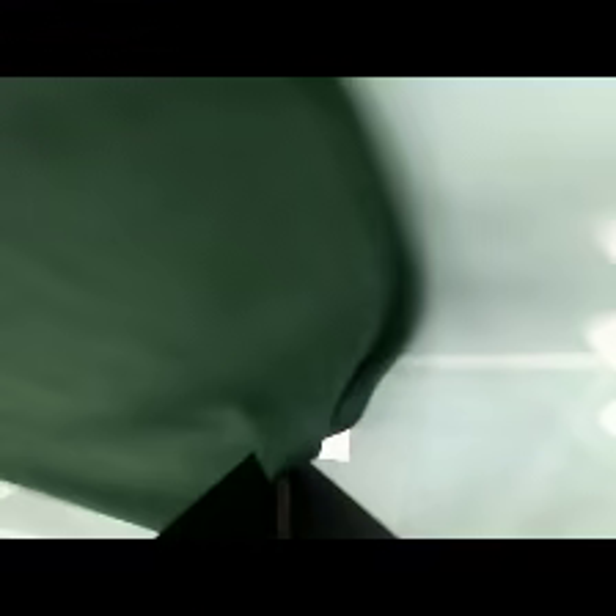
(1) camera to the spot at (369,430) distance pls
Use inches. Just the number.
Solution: 8.0
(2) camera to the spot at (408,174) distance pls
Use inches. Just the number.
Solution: 6.1
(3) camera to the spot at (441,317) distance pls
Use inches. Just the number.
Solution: 6.7
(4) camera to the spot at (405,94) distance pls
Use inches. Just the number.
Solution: 5.6
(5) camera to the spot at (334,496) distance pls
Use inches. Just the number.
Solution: 6.1
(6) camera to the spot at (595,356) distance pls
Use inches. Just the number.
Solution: 6.1
